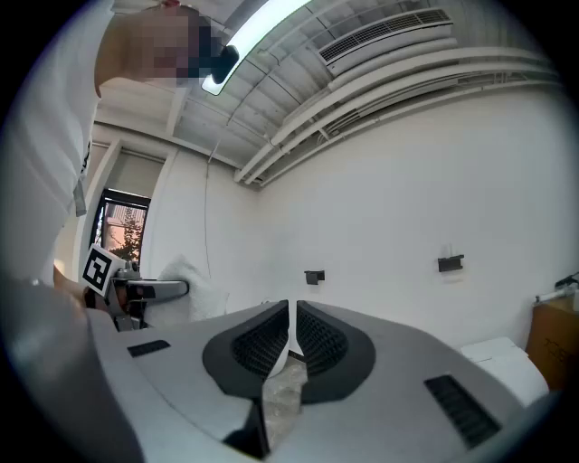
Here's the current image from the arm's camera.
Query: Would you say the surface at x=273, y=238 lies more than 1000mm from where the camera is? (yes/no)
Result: Yes.
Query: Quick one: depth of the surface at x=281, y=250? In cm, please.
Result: 189.8cm.
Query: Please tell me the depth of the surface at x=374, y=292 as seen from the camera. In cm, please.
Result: 100.7cm.
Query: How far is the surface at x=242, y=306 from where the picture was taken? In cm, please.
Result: 192.7cm.
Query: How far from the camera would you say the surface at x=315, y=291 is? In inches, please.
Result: 55.8in.
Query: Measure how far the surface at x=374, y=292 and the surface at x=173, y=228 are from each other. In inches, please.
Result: 94.4in.
